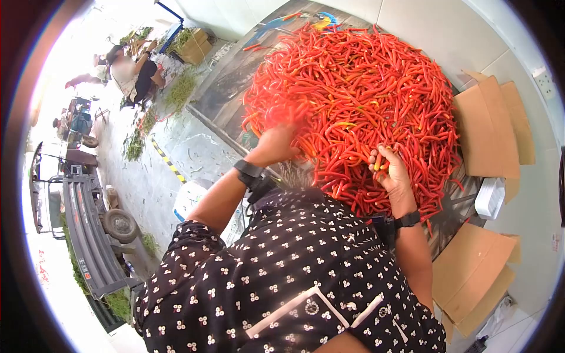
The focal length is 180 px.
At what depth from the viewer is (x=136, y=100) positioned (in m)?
1.40

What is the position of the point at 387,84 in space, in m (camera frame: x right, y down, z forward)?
(0.250, -0.287, 0.402)

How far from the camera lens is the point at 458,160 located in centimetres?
42.3

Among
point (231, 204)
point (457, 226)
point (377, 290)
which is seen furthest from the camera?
point (457, 226)

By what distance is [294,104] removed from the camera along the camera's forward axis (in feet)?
1.45

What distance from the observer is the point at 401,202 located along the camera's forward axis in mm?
335

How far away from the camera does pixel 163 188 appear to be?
4.416 ft

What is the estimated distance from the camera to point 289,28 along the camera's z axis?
1.547 feet

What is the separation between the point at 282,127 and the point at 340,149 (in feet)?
0.50

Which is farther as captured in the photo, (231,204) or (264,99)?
(264,99)

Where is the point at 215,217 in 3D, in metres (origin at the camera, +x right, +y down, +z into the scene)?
(-0.155, 0.058, 0.308)

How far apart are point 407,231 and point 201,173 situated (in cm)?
138.2

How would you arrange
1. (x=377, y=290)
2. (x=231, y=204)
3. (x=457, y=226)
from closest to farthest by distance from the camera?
(x=377, y=290), (x=231, y=204), (x=457, y=226)

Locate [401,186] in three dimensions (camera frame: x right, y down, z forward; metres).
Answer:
(0.215, -0.001, 0.336)

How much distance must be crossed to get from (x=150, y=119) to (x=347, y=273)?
2183 millimetres

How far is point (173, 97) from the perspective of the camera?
1.33 metres

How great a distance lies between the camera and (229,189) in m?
0.32

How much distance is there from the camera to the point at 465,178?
421 mm

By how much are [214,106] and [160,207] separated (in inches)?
53.50

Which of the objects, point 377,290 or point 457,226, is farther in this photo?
point 457,226

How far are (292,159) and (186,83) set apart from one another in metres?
1.64

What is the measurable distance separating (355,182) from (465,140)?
0.42m
